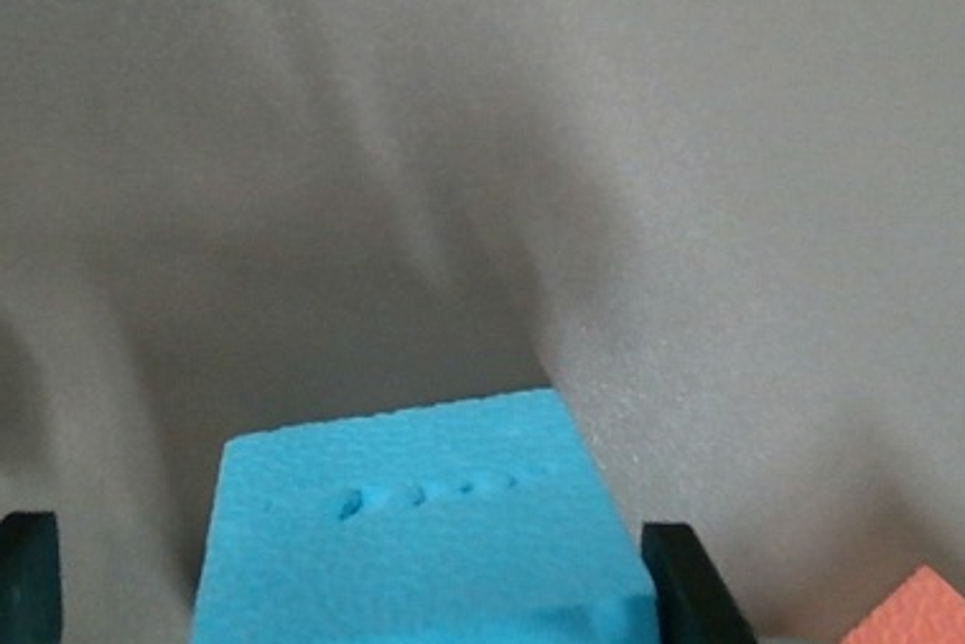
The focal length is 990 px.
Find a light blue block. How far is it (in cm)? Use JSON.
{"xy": [423, 607], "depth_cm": 12.4}
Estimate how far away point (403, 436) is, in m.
0.165
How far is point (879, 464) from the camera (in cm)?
18.7
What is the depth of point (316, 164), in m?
0.163
